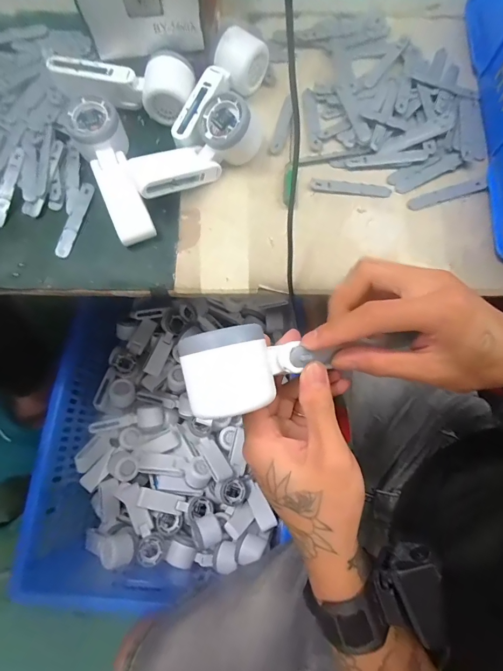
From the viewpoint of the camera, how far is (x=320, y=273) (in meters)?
0.392

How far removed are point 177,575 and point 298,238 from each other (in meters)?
0.669

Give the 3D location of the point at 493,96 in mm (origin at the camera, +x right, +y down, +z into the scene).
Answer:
(282, -279, 416)

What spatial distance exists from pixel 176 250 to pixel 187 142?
4.80 inches

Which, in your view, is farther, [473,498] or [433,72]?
[433,72]

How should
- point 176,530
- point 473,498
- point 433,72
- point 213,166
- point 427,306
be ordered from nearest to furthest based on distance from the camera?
point 427,306 → point 473,498 → point 213,166 → point 433,72 → point 176,530

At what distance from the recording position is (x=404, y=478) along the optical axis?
453 millimetres

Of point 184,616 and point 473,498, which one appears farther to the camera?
point 184,616

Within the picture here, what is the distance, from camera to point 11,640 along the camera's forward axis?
856 millimetres

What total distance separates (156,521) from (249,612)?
363 mm

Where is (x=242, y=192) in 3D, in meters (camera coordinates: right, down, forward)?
(-0.011, -0.167, 0.417)

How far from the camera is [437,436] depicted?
464 mm

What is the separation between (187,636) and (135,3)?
715 millimetres

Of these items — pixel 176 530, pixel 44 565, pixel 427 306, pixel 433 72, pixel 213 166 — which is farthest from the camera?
pixel 176 530

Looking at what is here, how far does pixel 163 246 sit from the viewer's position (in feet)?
1.325

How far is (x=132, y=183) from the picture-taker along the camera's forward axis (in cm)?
37.9

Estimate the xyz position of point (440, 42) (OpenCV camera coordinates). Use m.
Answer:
(0.250, -0.387, 0.471)

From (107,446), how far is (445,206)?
2.683ft

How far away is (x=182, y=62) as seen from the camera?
404 millimetres

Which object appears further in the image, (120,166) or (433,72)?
(433,72)

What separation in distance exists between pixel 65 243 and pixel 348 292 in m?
0.324

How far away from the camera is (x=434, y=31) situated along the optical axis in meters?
0.474

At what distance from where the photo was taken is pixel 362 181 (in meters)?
0.417
